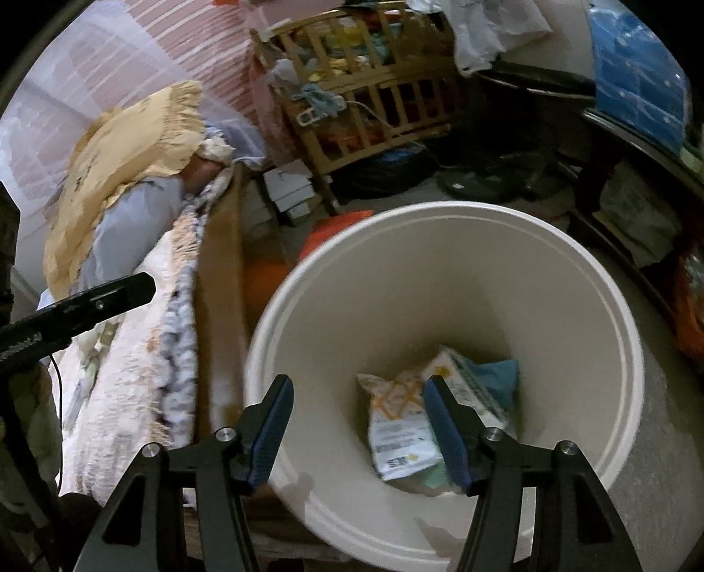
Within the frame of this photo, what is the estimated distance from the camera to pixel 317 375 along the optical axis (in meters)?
0.23

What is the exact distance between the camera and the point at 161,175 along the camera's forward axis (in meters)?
0.35

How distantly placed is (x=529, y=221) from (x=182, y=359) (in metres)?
0.31

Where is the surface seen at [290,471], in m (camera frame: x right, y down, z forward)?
(-0.036, 0.088, 0.129)

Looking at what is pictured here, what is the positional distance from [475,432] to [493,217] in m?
0.19

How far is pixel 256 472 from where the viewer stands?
67mm

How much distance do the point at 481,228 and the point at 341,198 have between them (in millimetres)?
967

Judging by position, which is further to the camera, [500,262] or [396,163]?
[396,163]

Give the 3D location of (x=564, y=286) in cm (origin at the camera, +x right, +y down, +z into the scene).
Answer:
(17.1, -2.1, 17.2)

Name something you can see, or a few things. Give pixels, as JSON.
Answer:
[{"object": "white snack packet", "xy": [396, 436]}, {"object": "milk carton", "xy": [471, 387]}]

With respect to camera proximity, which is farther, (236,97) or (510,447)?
(236,97)

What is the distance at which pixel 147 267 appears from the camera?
358 millimetres

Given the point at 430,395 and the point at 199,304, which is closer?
the point at 430,395

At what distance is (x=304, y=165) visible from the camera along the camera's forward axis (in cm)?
109.8

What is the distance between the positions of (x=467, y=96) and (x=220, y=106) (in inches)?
37.79

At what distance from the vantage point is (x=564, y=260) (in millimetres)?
164

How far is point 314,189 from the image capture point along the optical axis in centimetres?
105.3

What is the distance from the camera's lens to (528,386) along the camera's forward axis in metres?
0.27
